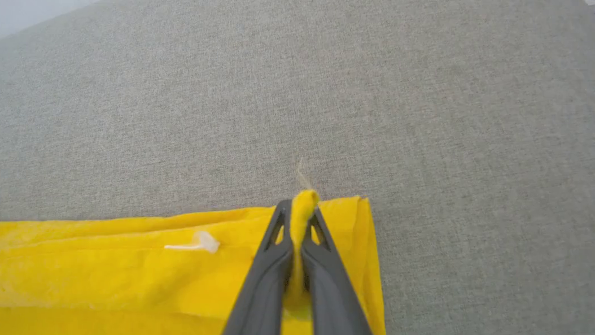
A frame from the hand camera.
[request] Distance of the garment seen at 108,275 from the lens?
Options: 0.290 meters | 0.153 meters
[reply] 0.153 meters
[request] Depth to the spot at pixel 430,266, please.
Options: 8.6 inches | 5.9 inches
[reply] 5.9 inches
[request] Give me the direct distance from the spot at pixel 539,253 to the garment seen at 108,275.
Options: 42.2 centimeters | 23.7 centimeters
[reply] 23.7 centimeters
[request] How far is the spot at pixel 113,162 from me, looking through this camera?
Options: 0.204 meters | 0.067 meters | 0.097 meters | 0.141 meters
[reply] 0.204 meters
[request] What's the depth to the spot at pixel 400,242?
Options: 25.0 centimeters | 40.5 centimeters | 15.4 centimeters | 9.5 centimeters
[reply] 15.4 centimeters
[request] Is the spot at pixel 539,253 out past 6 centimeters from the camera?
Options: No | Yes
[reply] Yes
